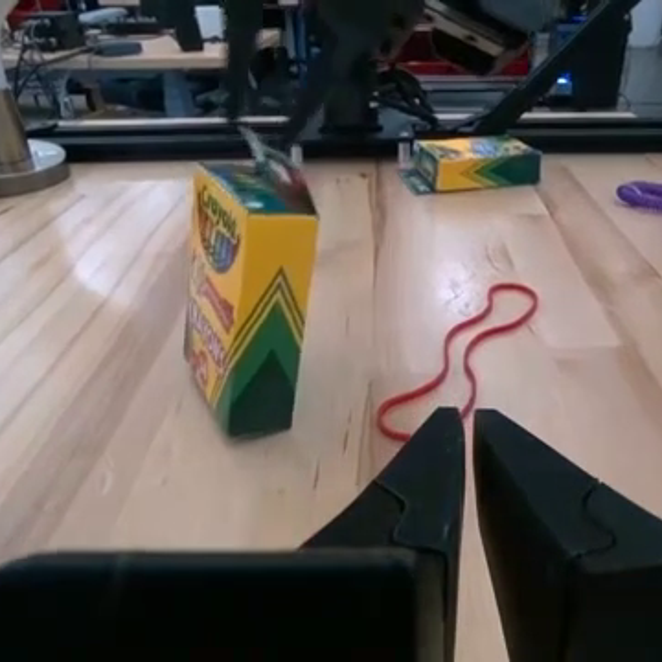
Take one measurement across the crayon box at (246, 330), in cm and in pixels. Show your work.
Real span: about 10.7 cm
Opposite edges: (239, 435), (258, 169)
Apparent span = sqrt((258 - 239)^2 + (435 - 169)^2) = 267 px
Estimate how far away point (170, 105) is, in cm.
201.1
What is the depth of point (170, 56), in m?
1.655
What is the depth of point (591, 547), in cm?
6.0
